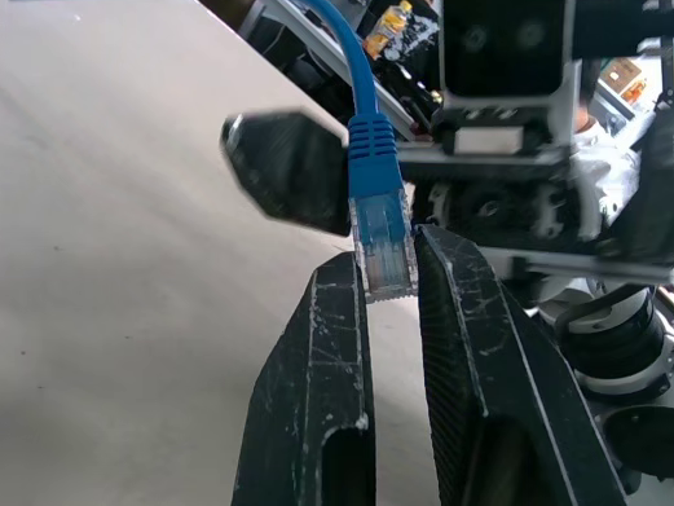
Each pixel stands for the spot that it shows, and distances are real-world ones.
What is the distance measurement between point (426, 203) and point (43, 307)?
0.437 ft

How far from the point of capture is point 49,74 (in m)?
0.280

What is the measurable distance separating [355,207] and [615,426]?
0.287m

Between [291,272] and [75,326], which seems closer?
[75,326]

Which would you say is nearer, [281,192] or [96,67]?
[281,192]

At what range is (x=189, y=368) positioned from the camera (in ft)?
0.647

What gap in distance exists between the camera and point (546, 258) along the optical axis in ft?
0.515

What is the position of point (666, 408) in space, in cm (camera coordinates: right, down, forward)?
(19.1, 9.0, 29.3)

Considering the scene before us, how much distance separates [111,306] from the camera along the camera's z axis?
19.4 cm

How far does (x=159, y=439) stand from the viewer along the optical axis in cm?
16.7

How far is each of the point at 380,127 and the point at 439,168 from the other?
0.158 feet

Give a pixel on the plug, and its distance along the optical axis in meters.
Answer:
[380,245], 0.096 meters

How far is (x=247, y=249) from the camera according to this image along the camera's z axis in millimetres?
284

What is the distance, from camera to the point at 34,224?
0.649 ft

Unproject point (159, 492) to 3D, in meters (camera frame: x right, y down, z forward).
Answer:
(-0.053, 0.072, 0.155)

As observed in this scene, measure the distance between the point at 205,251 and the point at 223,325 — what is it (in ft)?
0.156

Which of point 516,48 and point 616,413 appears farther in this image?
point 616,413

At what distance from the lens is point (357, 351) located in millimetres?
66
